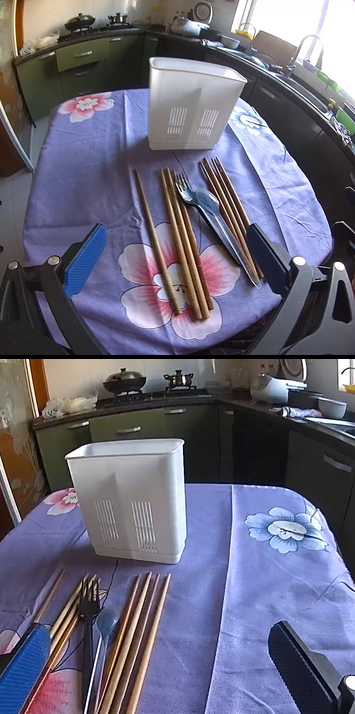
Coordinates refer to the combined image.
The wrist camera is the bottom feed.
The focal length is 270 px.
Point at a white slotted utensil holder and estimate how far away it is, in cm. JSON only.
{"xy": [134, 502], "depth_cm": 32.2}
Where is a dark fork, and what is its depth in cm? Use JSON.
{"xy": [88, 614], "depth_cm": 30.4}
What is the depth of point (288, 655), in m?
0.089
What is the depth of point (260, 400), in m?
1.305
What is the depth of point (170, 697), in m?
0.220
